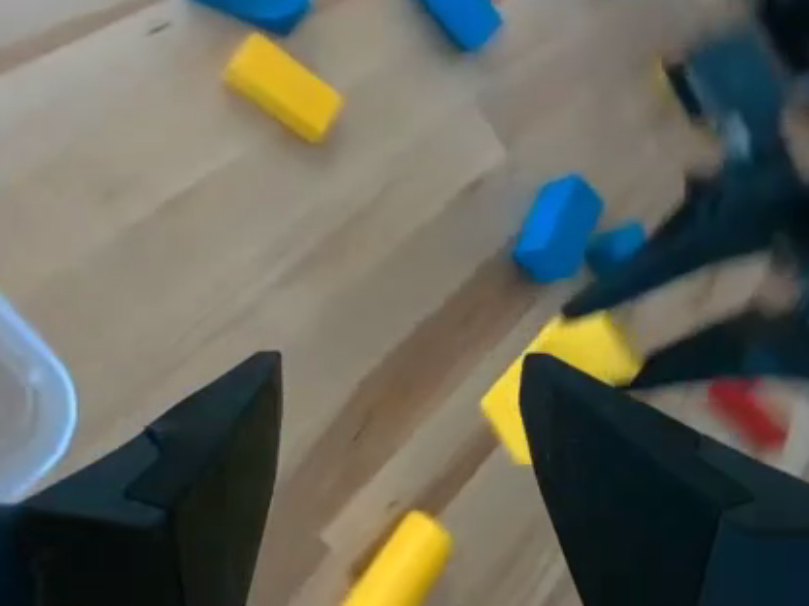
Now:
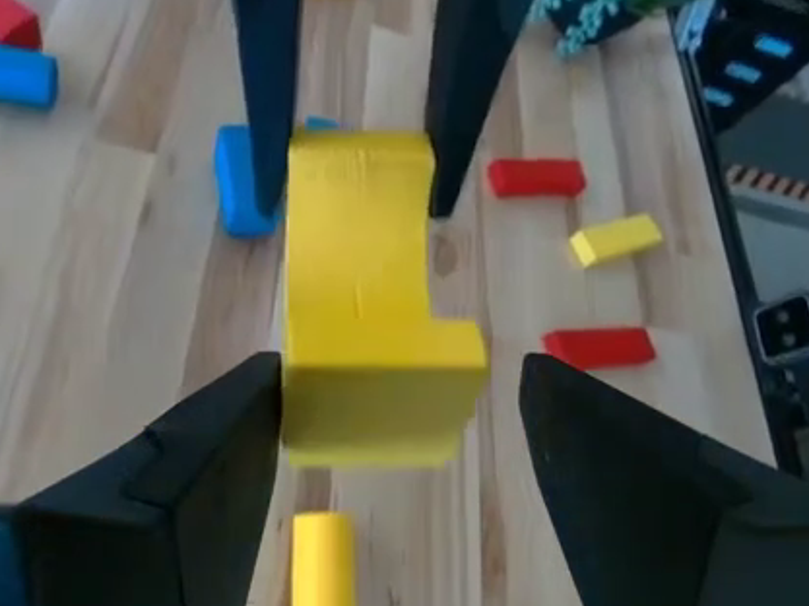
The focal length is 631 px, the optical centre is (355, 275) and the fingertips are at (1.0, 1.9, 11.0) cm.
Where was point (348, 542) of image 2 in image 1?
[433, 564]
